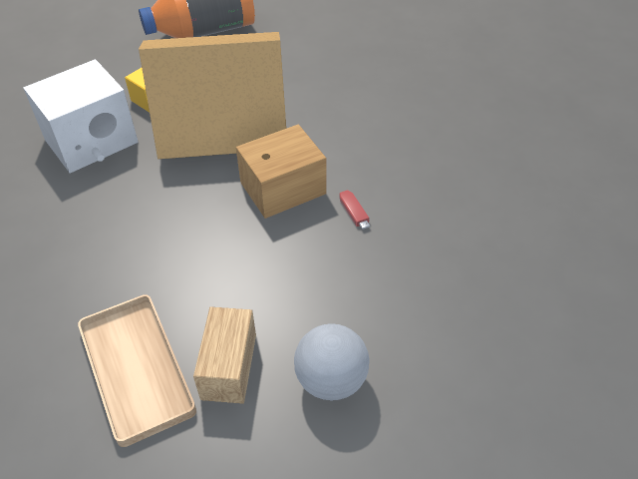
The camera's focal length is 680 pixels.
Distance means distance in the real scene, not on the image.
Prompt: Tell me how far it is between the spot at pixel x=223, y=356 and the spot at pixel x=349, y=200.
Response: 21.5cm.

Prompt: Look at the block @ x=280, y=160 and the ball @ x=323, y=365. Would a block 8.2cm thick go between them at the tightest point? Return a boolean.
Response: True

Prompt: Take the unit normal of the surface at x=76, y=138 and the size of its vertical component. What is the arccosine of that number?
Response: 90°.

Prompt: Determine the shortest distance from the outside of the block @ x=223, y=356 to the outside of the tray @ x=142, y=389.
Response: 0.5cm.

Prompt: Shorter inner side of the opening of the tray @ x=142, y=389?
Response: 5.8cm.

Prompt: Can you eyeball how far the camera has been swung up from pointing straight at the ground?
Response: 40°.

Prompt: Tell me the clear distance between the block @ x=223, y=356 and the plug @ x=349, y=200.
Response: 14.6cm.

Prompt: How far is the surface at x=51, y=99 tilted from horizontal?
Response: 0°.

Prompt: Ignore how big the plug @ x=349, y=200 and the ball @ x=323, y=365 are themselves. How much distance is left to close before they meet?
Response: 13.1cm.

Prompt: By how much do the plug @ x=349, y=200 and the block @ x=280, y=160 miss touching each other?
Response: 1.3cm.

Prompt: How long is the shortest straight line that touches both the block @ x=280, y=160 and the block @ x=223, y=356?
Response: 13.0cm.

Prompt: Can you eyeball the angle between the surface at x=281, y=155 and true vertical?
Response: 90°.

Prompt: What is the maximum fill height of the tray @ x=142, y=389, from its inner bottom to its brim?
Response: 0.9cm.

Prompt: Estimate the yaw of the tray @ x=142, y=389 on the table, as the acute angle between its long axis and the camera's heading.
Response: 26°.

